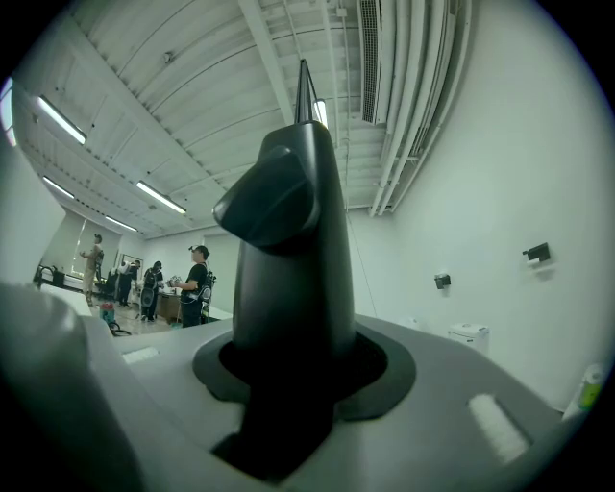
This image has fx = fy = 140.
[request] Say the depth of point column 210, row 240. Tell me briefly.
[reply] 357 centimetres.
[request] If I drew a straight line from point column 410, row 248 to point column 373, row 209, how long would it be? Tell me briefly.
[reply] The distance is about 95 centimetres.
[request] Assess if point column 201, row 144 is at a larger distance from the camera than point column 358, row 309.
[reply] no
[request] how much deeper in the frame is point column 209, row 248 than point column 410, row 248
Tell me briefly.
[reply] 145 centimetres more distance.
